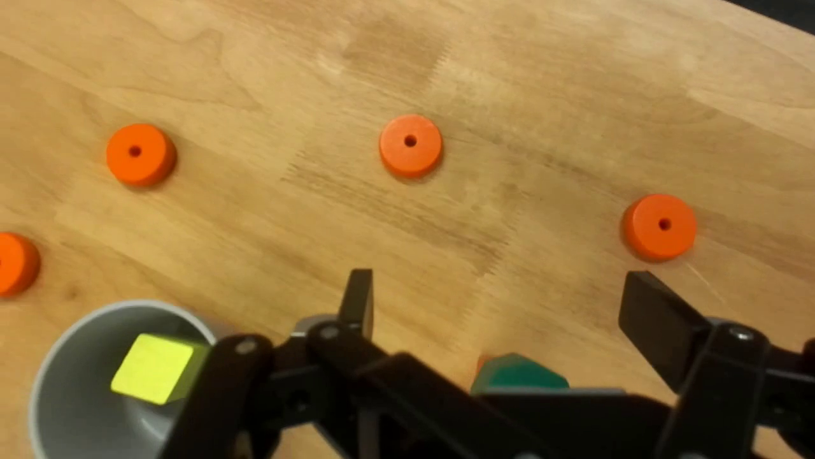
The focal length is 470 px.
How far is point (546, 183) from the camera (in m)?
0.271
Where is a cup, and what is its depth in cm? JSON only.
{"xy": [92, 422], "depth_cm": 22.1}
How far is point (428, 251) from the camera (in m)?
0.266
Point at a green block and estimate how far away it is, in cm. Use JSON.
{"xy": [507, 371], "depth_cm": 18.7}
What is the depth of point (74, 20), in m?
0.296
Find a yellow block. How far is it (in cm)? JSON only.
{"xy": [162, 362], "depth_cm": 22.0}
